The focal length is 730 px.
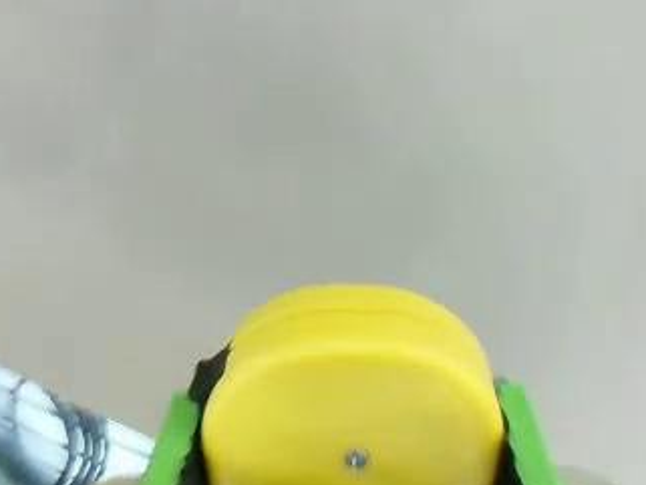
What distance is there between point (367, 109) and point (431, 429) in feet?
0.86

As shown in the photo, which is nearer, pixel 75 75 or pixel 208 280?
pixel 75 75

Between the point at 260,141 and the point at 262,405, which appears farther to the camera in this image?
the point at 260,141

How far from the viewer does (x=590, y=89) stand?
36.8 centimetres

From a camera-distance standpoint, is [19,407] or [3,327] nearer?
[3,327]

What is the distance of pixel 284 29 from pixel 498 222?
155 millimetres

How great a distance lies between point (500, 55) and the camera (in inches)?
14.08

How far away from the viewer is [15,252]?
379mm

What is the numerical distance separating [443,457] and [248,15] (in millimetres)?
269

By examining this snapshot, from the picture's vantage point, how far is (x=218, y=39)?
0.34 metres

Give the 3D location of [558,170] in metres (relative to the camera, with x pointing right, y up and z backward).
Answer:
(0.128, 0.039, -0.384)

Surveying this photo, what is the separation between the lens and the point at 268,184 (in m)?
0.38

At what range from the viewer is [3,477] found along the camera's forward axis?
564 mm

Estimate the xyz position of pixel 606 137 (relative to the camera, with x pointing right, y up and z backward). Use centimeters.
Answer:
(15.6, 5.6, -37.9)

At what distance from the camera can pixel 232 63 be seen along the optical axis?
0.35 meters

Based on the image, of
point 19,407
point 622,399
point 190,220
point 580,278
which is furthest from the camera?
point 19,407

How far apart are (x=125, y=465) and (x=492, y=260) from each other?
385mm

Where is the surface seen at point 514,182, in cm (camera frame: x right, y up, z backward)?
(10.3, 3.2, -38.4)

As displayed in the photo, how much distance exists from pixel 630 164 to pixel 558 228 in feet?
0.18

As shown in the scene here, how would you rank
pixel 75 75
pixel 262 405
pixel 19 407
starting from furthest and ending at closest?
pixel 19 407, pixel 75 75, pixel 262 405

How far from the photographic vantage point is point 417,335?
12.0 cm

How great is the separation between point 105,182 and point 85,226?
28 mm

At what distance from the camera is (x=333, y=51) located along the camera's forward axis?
35.1 centimetres
